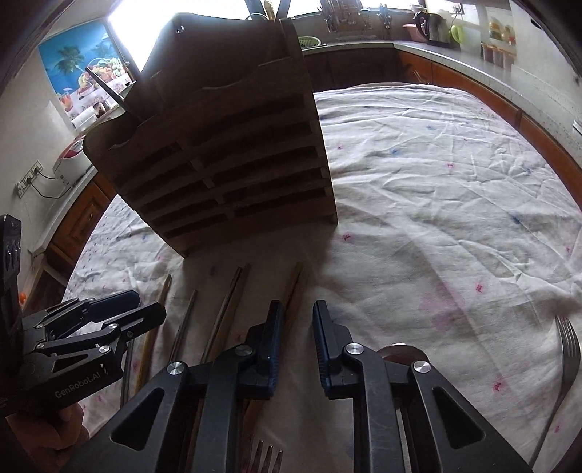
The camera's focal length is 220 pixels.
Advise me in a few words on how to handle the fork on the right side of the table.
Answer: Grasp it gently by the handle.
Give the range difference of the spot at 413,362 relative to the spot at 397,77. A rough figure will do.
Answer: About -0.75 m.
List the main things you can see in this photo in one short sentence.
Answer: I can see a dark slatted rack, several thin utensils and sticks, forks, a white patterned cloth, a black gripper and a kitchen counter.
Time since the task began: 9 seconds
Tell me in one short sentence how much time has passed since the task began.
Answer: 9 seconds have passed since the task began.
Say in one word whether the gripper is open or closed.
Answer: Open
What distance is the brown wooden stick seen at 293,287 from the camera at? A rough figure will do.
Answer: About 0.14 m.
